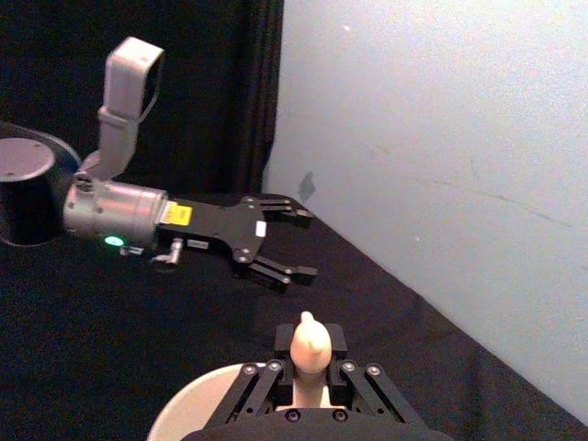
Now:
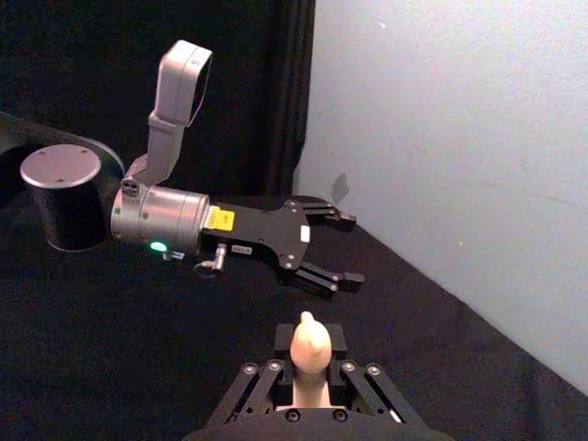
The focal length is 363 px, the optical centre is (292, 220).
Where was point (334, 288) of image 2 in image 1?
[287, 280]
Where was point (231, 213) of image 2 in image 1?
[189, 209]
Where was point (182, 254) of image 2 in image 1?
[140, 250]
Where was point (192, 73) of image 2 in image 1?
[141, 69]
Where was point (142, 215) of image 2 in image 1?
[97, 210]
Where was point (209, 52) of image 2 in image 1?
[160, 50]
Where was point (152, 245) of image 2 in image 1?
[107, 240]
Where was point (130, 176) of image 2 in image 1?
[84, 171]
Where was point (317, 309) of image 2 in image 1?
[274, 301]
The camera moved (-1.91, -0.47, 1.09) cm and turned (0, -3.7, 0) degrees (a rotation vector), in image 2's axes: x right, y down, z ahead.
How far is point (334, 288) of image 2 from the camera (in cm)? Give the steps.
In image 1: (287, 280)
Lens distortion: small
With the camera's turn undone = (287, 280) rotated by (0, 3.7, 0) degrees = (310, 280)
Disparity in x = 310 - 334 = -24 px
Pixels from centre = 310 - 292 = 18 px
Depth = (focal length · move right - pixels from centre · move ahead) / disparity = (363 · (-1.91) - 18 · 1.09) / (-24) = (-693.33 - 19.62) / (-24) = -712.95 / (-24) = 29.7 cm
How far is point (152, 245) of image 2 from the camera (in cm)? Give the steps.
In image 1: (107, 240)
Lens distortion: small
With the camera's turn undone = (107, 240) rotated by (0, 3.7, 0) degrees = (136, 239)
Disparity in x = 136 - 152 = -16 px
Pixels from centre = 136 - 292 = -156 px
Depth = (focal length · move right - pixels from centre · move ahead) / disparity = (363 · (-1.91) - (-156) · 1.09) / (-16) = (-693.33 - (-170.04)) / (-16) = -523.29 / (-16) = 32.7 cm
